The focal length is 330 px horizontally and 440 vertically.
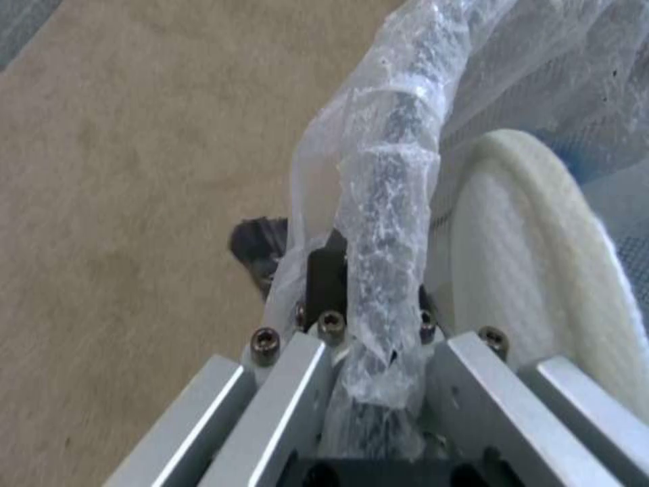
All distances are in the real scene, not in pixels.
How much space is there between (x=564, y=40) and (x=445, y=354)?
13.5 centimetres

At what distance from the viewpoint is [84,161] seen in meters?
0.496

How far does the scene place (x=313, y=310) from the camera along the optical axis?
10.8cm

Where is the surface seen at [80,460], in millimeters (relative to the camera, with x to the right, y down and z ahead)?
(-267, 175, 354)

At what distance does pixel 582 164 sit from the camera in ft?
0.622

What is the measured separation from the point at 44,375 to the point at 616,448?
502 mm

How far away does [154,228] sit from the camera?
0.478 meters

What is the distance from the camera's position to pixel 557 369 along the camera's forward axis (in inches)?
3.10

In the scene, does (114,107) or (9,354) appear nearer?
(9,354)

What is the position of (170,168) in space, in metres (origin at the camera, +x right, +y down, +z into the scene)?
(-0.249, -0.094, 0.524)

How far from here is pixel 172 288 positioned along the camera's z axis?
0.450 m

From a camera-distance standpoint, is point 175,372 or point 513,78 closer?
point 513,78

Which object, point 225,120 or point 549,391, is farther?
point 225,120

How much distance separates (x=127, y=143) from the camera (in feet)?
1.722

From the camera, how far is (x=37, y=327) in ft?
1.295

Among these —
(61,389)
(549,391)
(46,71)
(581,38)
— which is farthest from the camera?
(46,71)

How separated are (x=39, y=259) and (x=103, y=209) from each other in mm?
88

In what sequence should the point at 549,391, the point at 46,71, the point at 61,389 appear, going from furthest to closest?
the point at 46,71
the point at 61,389
the point at 549,391

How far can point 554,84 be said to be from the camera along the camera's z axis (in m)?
0.165

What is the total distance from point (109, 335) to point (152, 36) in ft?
1.487

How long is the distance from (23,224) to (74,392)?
0.653 feet

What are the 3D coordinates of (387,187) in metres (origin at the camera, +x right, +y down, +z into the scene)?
(0.017, -0.012, 0.092)

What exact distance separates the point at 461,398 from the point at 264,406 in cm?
4.8
